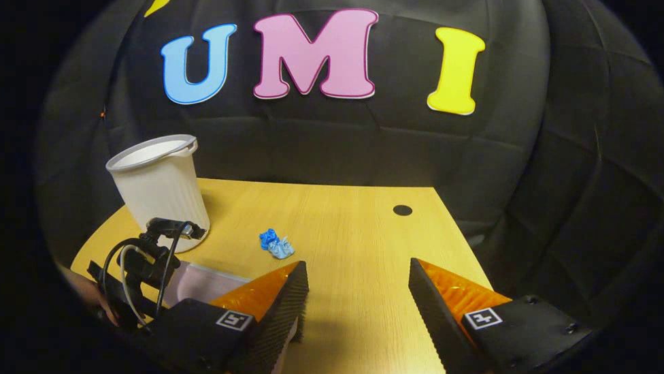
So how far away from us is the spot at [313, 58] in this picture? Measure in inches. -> 18.5 in
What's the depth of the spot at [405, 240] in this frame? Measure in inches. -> 18.7 in
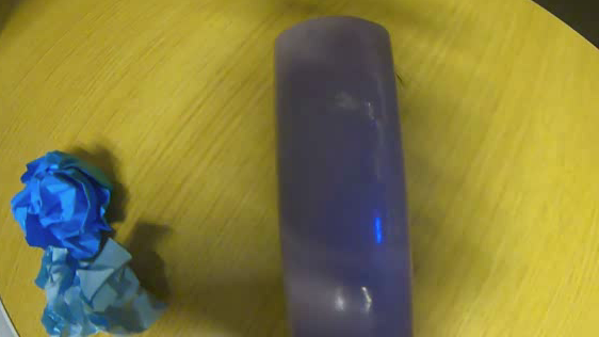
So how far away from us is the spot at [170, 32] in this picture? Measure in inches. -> 6.1 in
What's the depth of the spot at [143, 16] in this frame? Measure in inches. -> 6.2 in
